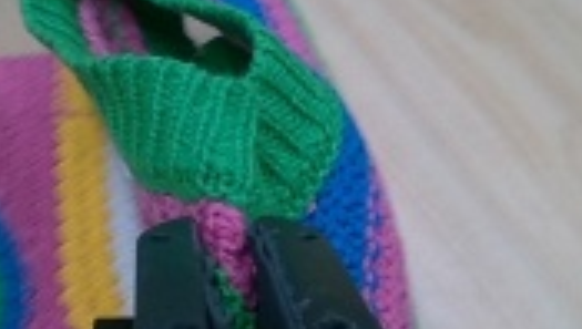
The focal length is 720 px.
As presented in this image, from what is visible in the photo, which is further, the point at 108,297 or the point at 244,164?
the point at 108,297

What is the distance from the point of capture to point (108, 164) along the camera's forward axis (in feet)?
0.639

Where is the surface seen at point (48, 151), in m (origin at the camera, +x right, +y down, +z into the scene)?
(-0.068, -0.004, 0.195)

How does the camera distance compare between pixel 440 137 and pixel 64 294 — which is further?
pixel 440 137

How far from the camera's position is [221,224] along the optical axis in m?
0.108

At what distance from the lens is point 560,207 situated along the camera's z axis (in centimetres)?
23.2

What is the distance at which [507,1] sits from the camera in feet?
0.962

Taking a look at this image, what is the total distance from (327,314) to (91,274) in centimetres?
10.8

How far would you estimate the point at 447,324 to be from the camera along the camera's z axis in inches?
7.82

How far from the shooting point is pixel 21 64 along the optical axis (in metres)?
0.216

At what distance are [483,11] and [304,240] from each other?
0.690 feet

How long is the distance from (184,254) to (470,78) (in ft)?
0.615

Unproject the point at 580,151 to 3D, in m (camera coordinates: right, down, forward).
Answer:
(0.090, -0.003, 0.249)

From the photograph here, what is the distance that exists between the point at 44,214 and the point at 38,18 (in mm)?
59

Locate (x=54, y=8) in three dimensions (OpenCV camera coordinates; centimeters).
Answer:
(-5.0, -3.3, 15.1)

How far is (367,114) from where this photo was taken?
0.242m

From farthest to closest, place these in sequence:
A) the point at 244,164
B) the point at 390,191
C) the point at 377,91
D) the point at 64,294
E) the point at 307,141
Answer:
the point at 377,91, the point at 390,191, the point at 64,294, the point at 307,141, the point at 244,164

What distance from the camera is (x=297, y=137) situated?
14.1 centimetres

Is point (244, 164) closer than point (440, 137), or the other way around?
point (244, 164)

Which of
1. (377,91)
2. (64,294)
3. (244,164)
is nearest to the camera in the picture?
(244,164)

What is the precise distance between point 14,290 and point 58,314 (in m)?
0.013

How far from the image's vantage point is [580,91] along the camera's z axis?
0.268m
